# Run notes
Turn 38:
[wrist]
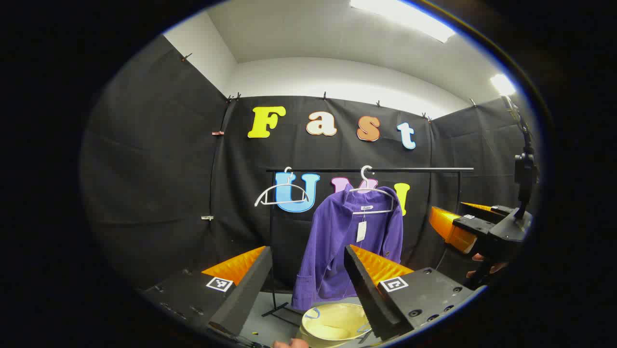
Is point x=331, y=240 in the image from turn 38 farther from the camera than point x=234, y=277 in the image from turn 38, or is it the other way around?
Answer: point x=331, y=240 in the image from turn 38
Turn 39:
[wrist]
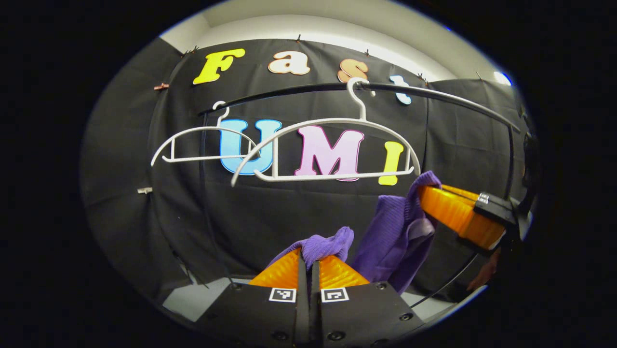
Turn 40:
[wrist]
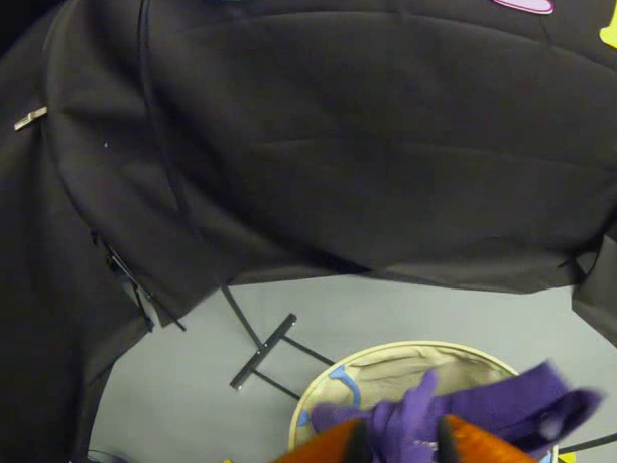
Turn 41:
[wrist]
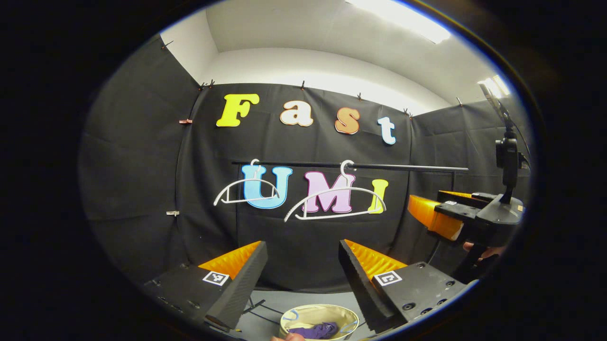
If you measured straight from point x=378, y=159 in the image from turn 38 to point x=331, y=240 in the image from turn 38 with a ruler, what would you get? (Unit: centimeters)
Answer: ~89.4 cm
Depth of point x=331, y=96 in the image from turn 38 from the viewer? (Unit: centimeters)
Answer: ~119.3 cm
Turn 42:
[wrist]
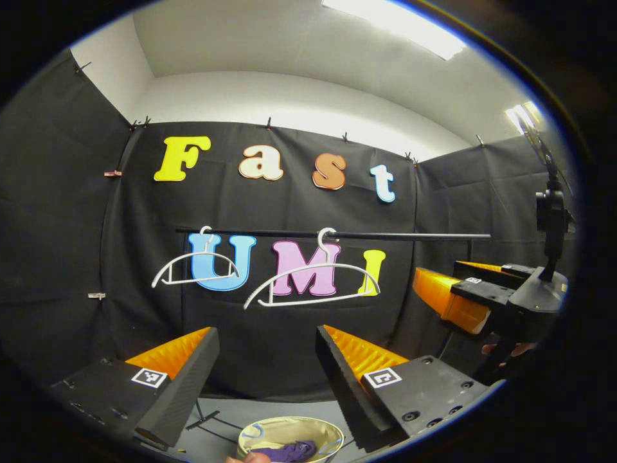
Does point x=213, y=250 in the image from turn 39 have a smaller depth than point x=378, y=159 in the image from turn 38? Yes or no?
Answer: yes
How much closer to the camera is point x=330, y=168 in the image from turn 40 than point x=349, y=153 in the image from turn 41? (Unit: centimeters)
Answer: 28.0 cm
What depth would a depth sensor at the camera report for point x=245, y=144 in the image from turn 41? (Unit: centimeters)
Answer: ~94.0 cm
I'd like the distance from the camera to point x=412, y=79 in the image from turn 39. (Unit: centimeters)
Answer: ~77.3 cm
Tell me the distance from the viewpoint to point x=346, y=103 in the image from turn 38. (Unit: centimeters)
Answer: ~116.3 cm
